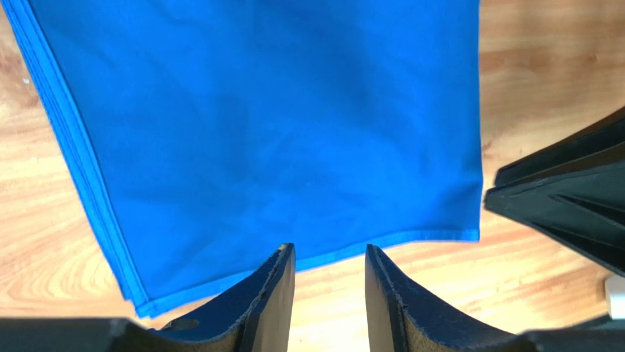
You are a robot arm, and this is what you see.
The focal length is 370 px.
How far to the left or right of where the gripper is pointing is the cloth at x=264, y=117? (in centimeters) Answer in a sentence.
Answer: The lateral move that lines the hand up with the cloth at x=264, y=117 is 4.0 cm to the left.
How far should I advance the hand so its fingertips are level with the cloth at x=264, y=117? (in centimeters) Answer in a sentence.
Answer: Only counting the approach direction, the cloth at x=264, y=117 is forward of the fingertip plane by 10.1 cm.
